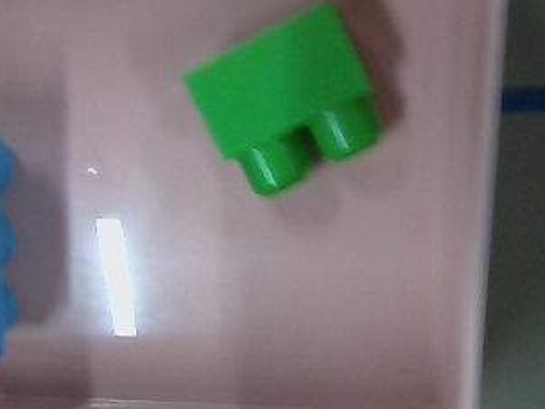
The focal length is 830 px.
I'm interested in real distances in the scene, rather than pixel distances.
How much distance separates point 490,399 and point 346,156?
0.126 m

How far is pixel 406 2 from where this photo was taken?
0.337 m

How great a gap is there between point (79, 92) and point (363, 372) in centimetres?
17.1

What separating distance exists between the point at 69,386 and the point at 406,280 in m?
0.162

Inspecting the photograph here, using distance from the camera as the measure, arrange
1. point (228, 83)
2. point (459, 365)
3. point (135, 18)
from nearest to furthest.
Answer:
1. point (459, 365)
2. point (228, 83)
3. point (135, 18)

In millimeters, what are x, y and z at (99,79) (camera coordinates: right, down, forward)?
(-73, -52, 364)

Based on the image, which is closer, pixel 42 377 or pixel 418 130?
pixel 418 130

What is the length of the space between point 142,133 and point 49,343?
106 mm

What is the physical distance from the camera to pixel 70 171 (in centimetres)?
37.1

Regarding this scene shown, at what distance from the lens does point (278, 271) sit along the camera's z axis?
0.360 m

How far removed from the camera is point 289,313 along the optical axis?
1.185 ft

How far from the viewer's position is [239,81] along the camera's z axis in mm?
326

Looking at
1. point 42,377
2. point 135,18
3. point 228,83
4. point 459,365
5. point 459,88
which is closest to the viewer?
point 459,365

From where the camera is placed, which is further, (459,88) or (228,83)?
(228,83)

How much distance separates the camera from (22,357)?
0.386m

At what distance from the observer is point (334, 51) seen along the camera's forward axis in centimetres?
31.6

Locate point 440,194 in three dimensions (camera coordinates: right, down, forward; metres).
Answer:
(0.070, -0.004, 0.343)

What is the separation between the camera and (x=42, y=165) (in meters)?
0.373

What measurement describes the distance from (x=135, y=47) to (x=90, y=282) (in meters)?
0.104

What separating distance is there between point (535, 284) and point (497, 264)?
0.018 metres

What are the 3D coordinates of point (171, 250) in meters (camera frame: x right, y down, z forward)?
(-0.044, 0.020, 0.367)

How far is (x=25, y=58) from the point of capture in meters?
0.368
